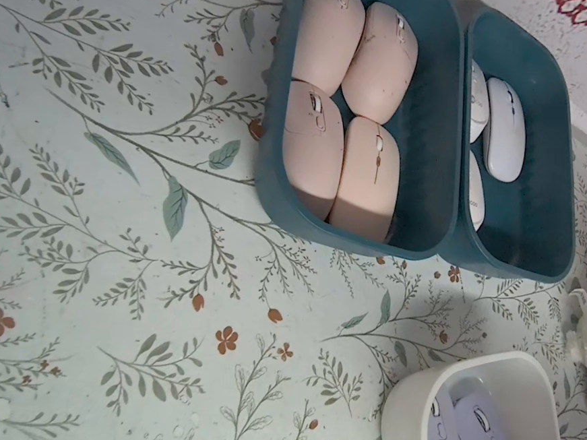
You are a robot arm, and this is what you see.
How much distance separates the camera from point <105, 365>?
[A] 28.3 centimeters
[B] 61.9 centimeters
A
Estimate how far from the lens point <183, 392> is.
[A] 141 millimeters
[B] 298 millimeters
B
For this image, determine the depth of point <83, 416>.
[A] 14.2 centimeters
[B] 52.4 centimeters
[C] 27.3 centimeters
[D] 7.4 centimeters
C
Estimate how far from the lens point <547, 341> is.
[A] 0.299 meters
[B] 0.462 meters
B
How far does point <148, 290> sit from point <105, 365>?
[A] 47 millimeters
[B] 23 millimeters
A
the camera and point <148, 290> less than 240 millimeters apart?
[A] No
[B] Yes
A
